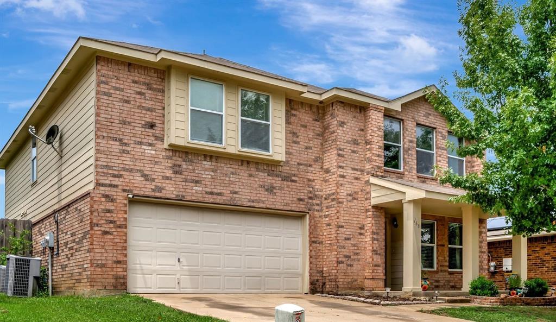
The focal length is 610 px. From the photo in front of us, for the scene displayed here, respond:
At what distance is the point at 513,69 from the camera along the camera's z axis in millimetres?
13820

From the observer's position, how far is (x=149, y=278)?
14180 mm

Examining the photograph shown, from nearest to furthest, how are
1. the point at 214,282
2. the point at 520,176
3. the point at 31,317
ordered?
the point at 31,317
the point at 520,176
the point at 214,282

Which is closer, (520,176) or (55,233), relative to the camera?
(520,176)

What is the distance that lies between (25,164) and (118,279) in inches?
363

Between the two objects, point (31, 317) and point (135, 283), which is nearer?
point (31, 317)

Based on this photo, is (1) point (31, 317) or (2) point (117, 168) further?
(2) point (117, 168)

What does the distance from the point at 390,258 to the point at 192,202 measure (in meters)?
7.30

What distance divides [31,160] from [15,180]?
9.99 feet

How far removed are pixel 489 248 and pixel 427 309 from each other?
11.5 metres

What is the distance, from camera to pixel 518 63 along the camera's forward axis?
13.8m

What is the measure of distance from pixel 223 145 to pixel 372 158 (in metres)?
4.63

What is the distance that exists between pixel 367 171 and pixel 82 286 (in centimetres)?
831

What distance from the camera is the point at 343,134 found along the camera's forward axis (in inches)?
682

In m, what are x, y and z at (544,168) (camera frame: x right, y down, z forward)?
(5.30, 0.15, 12.20)

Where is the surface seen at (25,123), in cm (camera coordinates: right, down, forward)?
(-795, -118, 1936)

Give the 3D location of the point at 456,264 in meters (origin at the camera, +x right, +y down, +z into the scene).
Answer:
(5.80, 3.36, 19.92)

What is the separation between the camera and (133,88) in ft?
47.5

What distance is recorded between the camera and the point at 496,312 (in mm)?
13641

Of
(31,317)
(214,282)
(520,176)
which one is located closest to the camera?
(31,317)

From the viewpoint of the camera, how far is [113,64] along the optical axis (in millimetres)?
14289

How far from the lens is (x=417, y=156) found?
1922 centimetres

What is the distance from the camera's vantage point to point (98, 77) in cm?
1405
